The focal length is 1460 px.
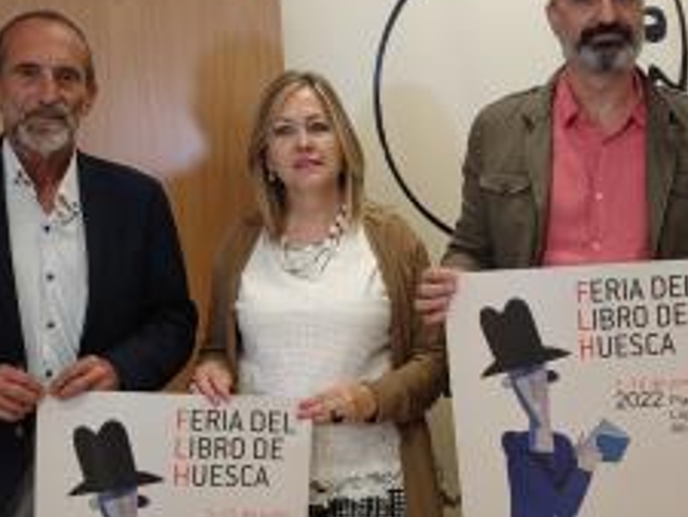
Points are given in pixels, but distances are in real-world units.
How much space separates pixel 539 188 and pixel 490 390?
15.4 inches

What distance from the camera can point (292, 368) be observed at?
257 cm

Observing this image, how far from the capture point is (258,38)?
357 centimetres

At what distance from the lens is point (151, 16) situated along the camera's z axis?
359 centimetres

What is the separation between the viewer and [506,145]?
2.67m

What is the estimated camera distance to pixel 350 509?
8.40 ft

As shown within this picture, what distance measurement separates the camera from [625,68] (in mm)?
2585

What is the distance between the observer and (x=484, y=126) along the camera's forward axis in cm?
271

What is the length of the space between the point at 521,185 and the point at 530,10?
0.66 meters

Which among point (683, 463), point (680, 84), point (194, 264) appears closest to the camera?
point (683, 463)

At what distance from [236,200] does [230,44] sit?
37 centimetres

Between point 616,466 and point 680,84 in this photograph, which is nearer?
point 616,466

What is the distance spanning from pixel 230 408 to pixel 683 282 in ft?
2.58

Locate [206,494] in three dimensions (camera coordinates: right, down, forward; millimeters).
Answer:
(-229, 400, 2511)

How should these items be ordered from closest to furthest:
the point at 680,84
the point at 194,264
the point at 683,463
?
the point at 683,463 < the point at 680,84 < the point at 194,264

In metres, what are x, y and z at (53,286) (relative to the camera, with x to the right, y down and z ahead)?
(-0.49, 0.05, 2.62)

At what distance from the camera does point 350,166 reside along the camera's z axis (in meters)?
2.62

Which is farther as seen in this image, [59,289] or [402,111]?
[402,111]

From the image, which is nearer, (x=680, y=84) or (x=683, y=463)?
(x=683, y=463)

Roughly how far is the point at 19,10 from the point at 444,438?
1.44 m

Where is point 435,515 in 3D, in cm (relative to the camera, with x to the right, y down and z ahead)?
(17, 48, 269)

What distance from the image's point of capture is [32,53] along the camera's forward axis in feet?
8.48

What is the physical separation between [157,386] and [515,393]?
63 cm
